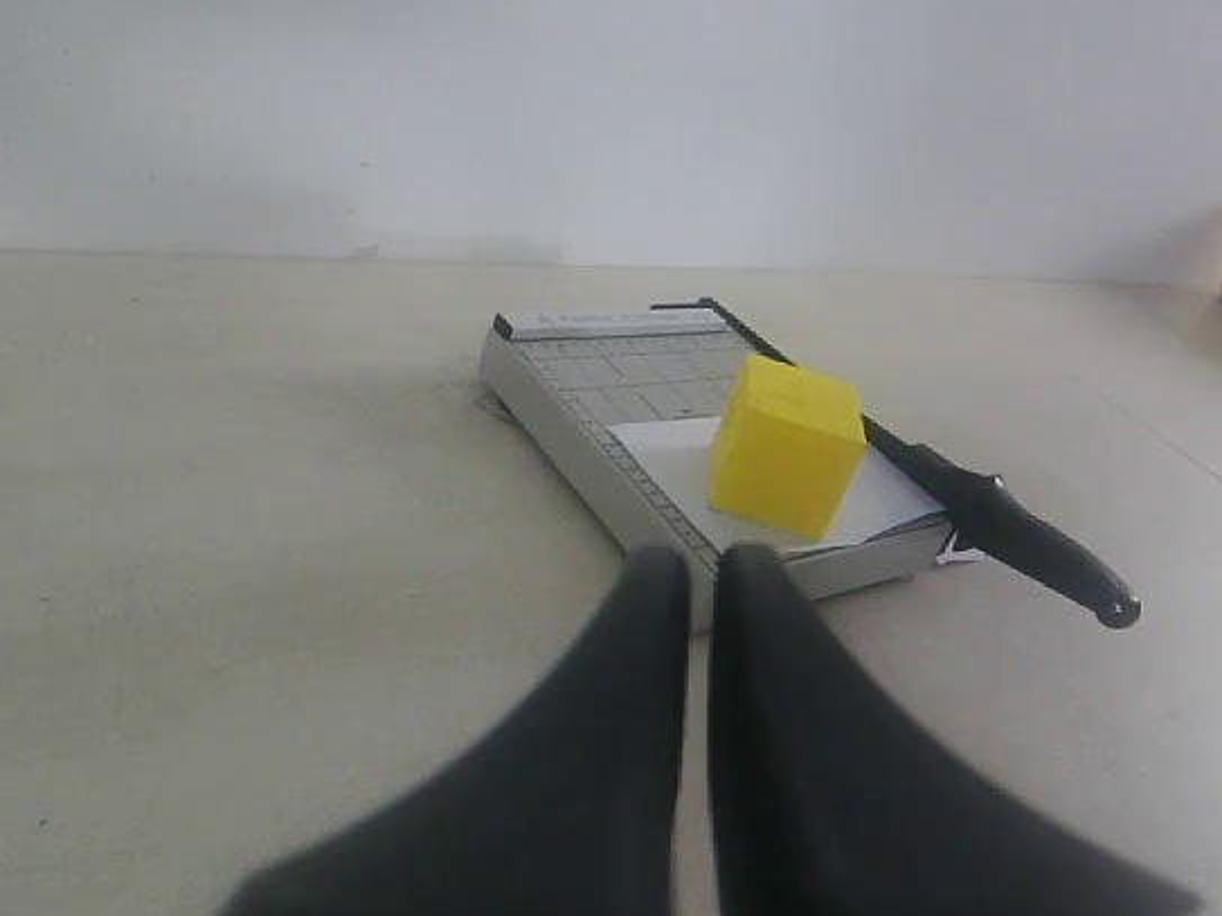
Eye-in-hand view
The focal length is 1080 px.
gripper opening for the yellow cube: 69 millimetres.
direct distance the white paper at 671,448–the yellow cube at 793,430: 81 millimetres.
depth of the white paper: 564 millimetres.
